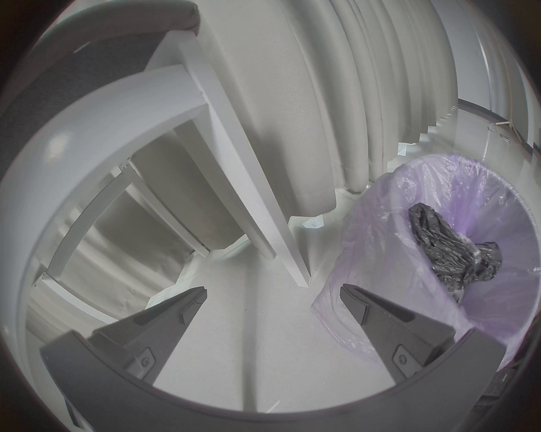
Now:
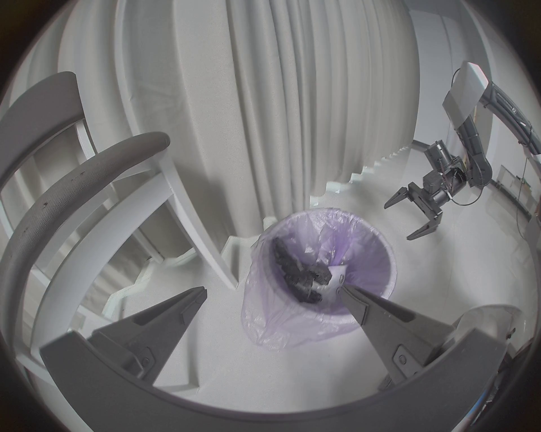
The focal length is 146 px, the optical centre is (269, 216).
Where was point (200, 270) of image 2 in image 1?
[256, 264]
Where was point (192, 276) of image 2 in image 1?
[245, 271]
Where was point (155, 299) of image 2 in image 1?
hidden
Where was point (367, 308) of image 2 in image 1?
on the gripper
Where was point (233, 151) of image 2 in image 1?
[291, 87]
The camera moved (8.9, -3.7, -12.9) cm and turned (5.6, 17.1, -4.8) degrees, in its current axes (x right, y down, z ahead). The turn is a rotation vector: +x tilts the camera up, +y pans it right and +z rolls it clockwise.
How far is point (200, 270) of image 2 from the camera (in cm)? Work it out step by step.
Same point in image 1: (256, 264)
Lens distortion: too large to triangulate
Depth: about 49.2 cm
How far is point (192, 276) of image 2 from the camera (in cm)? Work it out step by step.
Same point in image 1: (245, 271)
Lens distortion: too large to triangulate
Depth: about 47.4 cm
